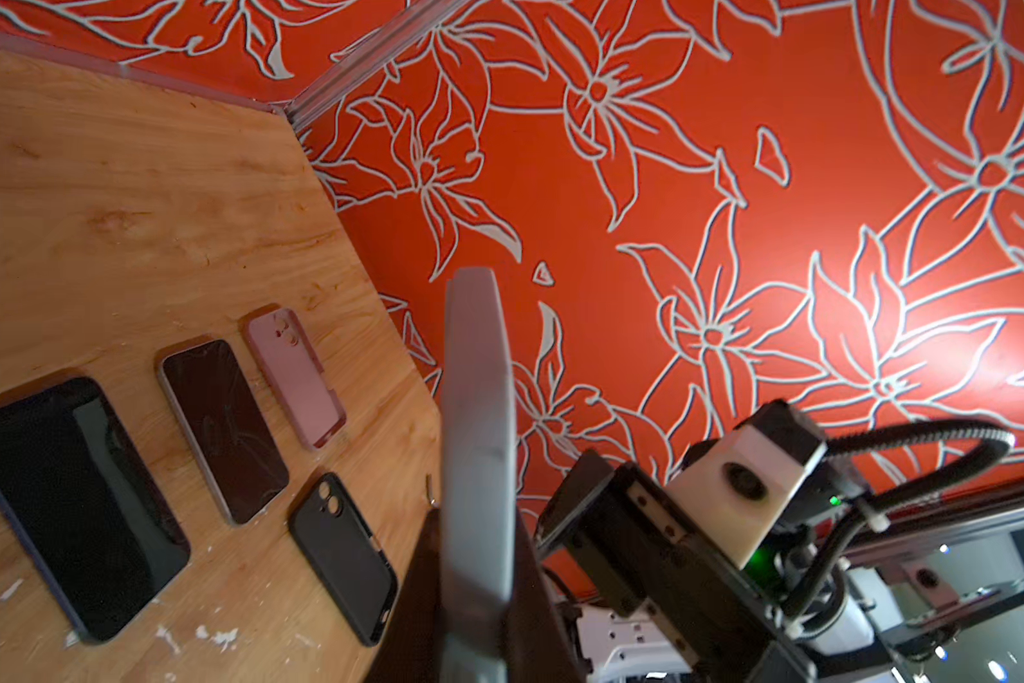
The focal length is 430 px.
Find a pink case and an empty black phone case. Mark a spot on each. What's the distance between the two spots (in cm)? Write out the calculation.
Pink case: pixel (298, 389), depth ≈ 47.9 cm
Empty black phone case: pixel (345, 556), depth ≈ 44.0 cm
Offset across the image ≈ 16.3 cm
Depth offset = 47.9 - 44.0 = 3.9 cm
Distance = sqrt(offset across the image^2 + depth offset^2) = sqrt(16.3^2 + 3.9^2) = 16.8 cm
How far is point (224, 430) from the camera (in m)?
0.38
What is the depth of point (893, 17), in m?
0.57
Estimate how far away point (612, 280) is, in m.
0.72
